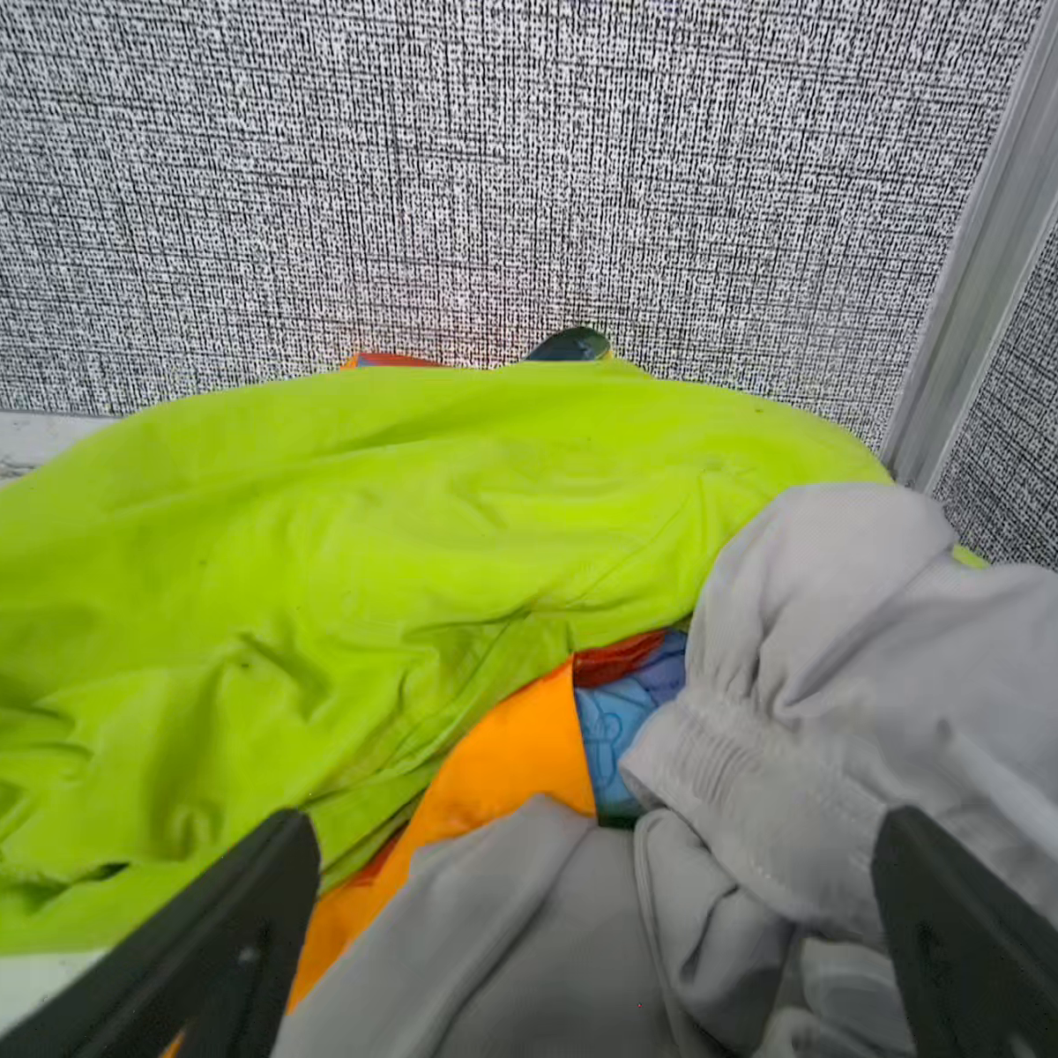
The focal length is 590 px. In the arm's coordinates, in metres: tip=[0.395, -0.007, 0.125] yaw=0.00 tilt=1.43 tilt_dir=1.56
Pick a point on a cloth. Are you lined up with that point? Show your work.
Cloth: pixel (837, 575)
Going straight down, the gripper lands at: (579, 993)
Gap right in the picture: about 0.064 m
Gap up in the picture: about 0.072 m
Picture right, in the arm's axes = (cos(yaw), sin(yaw)) = (cos(0.00), sin(0.00)) = (1.000, 0.000)
Picture up, in the arm's axes = (-sin(yaw), cos(yaw)) = (0.000, 1.000)
Move = gap right * picture right + gap up * picture up = 0.064 * (1.000, 0.000) + 0.072 * (0.000, 1.000) = (0.064, 0.072) m
Target = tip + move = (0.395, -0.007) + (0.064, 0.072) = (0.459, 0.065) m
Distance to move = sqrt(0.064^2 + 0.072^2) = 0.096 m
Lined up (within 0.02 m)? 0.096 >= 0.02, so no
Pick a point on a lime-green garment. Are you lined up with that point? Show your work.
Lime-green garment: pixel (219, 626)
Going straight down, the gripper lands at: (579, 993)
Gap right in the picture: about -0.128 m
Gap up in the picture: about 0.101 m
Picture right, in the arm's axes = (cos(yaw), sin(yaw)) = (cos(0.00), sin(0.00)) = (1.000, 0.000)
Picture up, in the arm's axes = (-sin(yaw), cos(yaw)) = (0.000, 1.000)
Move = gap right * picture right + gap up * picture up = -0.128 * (1.000, 0.000) + 0.101 * (0.000, 1.000) = (-0.128, 0.101) m
Target = tip + move = (0.395, -0.007) + (-0.128, 0.101) = (0.267, 0.094) m
Distance to move = sqrt((-0.128)^2 + 0.101^2) = 0.163 m
Lined up (within 0.02 m)? 0.163 >= 0.02, so no
